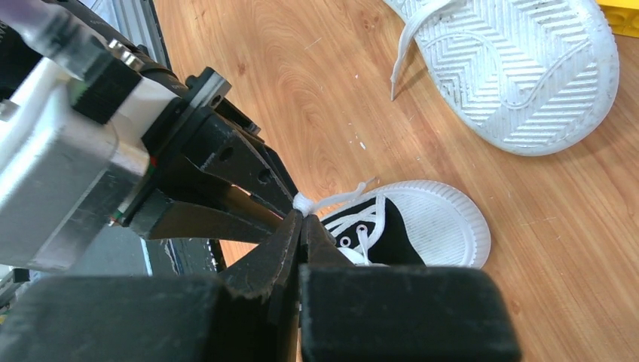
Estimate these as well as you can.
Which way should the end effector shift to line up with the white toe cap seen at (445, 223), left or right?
right
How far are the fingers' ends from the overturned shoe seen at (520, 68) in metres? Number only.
0.166
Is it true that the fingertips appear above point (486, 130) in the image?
no
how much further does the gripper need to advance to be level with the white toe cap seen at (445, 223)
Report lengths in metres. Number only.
0.038
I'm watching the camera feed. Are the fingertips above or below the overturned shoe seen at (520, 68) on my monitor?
below
